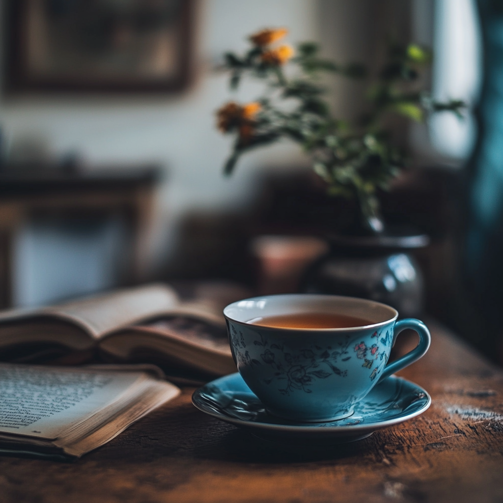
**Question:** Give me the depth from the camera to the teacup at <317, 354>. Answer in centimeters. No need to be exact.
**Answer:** That's 52 cm.

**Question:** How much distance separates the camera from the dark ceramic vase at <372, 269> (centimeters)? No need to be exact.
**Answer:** 72 cm or so.

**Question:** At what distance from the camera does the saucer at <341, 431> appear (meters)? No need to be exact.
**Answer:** 0.51 m from the camera.

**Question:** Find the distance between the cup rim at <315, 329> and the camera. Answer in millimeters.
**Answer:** 516 mm.

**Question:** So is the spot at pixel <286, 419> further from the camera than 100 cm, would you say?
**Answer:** No

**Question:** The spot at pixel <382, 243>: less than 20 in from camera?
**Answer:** No

